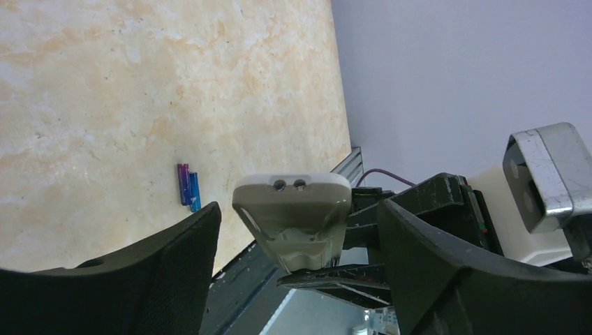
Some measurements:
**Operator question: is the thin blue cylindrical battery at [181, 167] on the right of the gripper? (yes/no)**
no

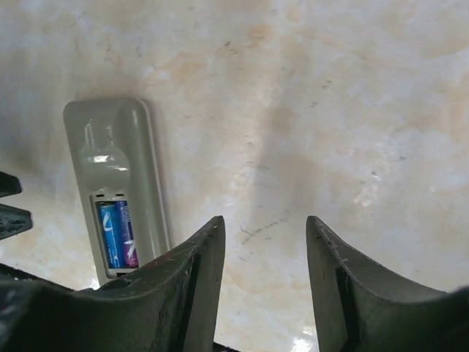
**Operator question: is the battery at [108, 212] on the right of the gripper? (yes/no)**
no

